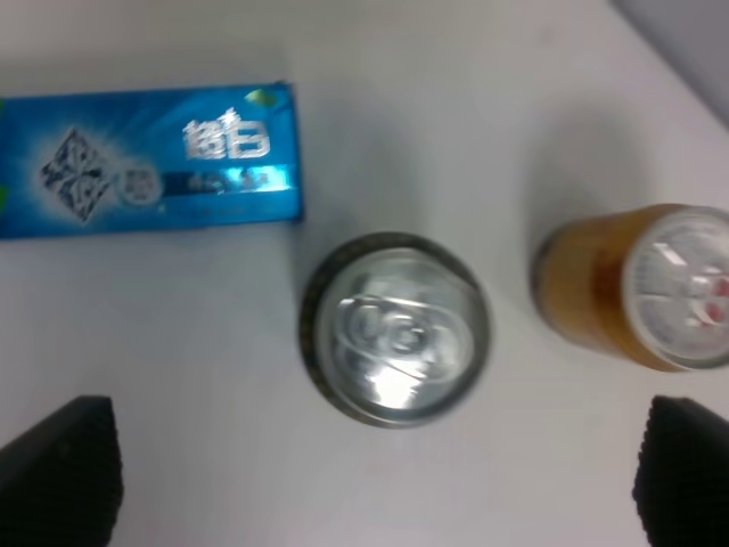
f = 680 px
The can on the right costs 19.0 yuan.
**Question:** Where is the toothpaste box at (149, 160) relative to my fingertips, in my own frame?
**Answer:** left 0.086 m, up 0.014 m, forward 0.167 m

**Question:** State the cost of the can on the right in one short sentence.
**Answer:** The can on the right costs 19.0 yuan.

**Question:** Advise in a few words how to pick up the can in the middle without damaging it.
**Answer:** Grip its sides gently, keep upright

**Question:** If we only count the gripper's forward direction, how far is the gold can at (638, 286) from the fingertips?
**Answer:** roughly 0.116 m

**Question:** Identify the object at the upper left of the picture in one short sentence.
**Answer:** It is a blue box with white Chinese characters on it.

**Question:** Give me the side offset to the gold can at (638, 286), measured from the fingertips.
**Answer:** right 0.089 m

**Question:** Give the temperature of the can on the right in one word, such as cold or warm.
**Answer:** Unknown

